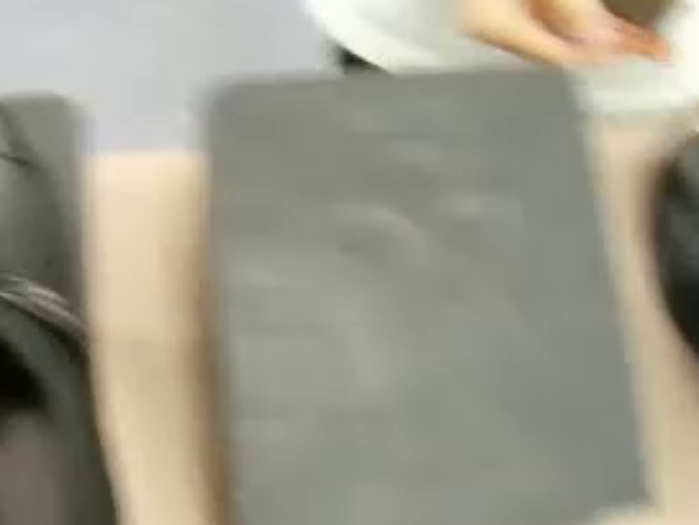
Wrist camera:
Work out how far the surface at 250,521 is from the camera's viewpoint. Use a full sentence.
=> The surface at 250,521 has a depth from the camera of 41 cm.
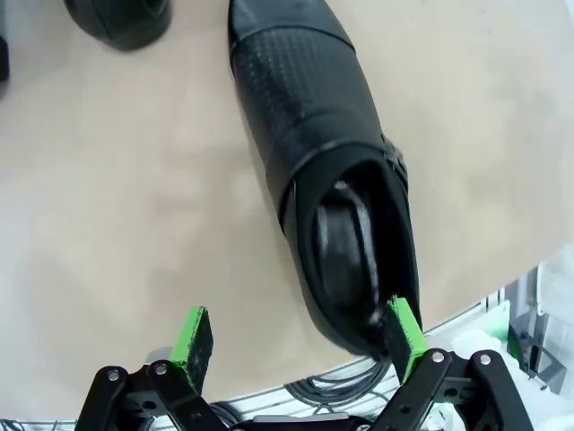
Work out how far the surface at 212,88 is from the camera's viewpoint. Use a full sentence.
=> The surface at 212,88 has a depth from the camera of 21 cm.
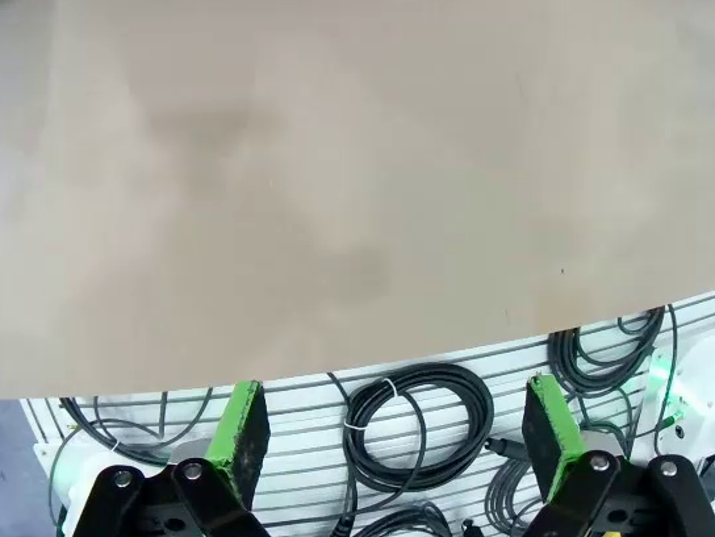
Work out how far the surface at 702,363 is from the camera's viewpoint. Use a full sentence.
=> The surface at 702,363 has a depth from the camera of 54 cm.
